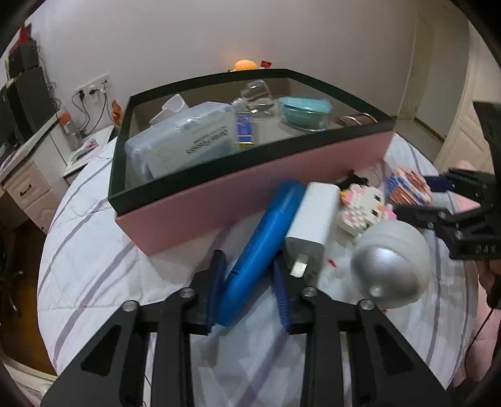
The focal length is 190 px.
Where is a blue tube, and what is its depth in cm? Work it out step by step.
Location: (266, 240)
Edges: (246, 245), (272, 260)
Span in the image = √((272 − 246)² + (260 − 245)²) = 30 px
True span ≈ 1.7 cm
Depth = focal length × true span ÷ span in the image = 190 × 1.7 ÷ 30 = 10.8 cm
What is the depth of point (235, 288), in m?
0.09
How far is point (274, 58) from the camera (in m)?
1.08
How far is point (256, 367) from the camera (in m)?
0.08
